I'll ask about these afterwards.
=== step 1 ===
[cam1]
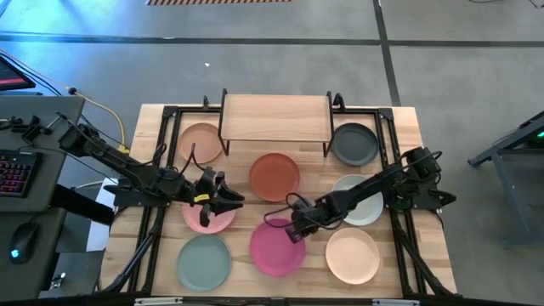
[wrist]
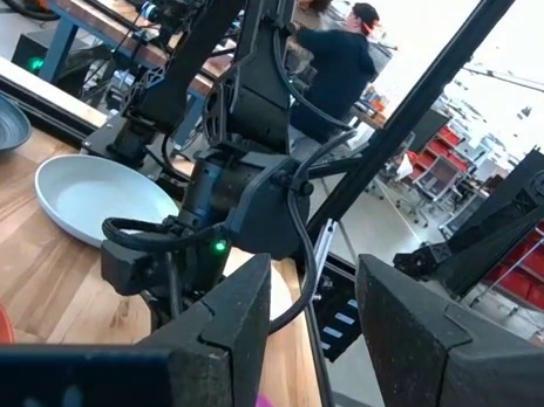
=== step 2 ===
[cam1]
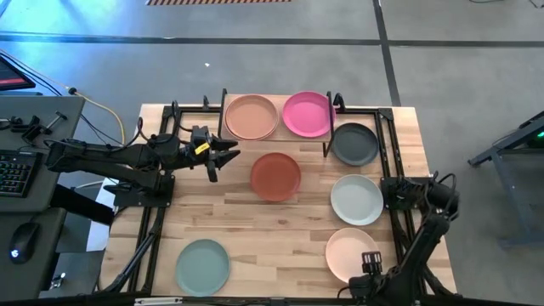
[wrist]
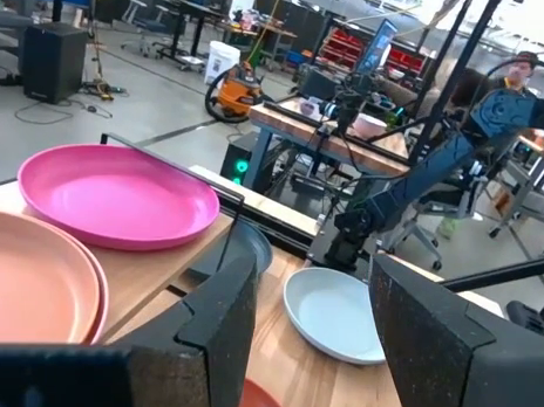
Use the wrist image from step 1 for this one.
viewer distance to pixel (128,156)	63 centimetres
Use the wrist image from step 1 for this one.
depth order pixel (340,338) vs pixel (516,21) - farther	pixel (516,21)
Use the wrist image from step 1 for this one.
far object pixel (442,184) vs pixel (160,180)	pixel (442,184)
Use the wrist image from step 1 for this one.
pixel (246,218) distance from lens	27 centimetres
